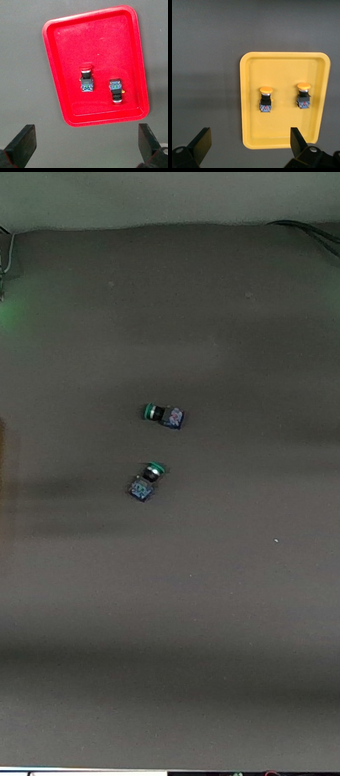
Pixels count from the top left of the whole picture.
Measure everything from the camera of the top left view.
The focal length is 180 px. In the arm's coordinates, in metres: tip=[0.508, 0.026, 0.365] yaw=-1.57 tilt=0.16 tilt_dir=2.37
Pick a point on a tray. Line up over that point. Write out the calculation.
Tray: pixel (89, 35)
Where the gripper would land: (109, 64)
Error right in the image ≈ -0.058 m
Error up in the image ≈ 0.086 m
Image right, in the arm's axes = (cos(yaw), sin(yaw)) = (cos(-1.57), sin(-1.57)) = (0.001, -1.000)
Image up, in the arm's axes = (-sin(yaw), cos(yaw)) = (1.000, 0.001)
Move = error right * image right + error up * image up = -0.058 * (0.001, -1.000) + 0.086 * (1.000, 0.001) = (0.086, 0.058) m
Target = tip + move = (0.508, 0.026) + (0.086, 0.058) = (0.594, 0.084) m
Distance to move = sqrt(0.086^2 + 0.058^2) = 0.104 m
Already lined up (within 0.02 m)? 0.104 >= 0.02, so no
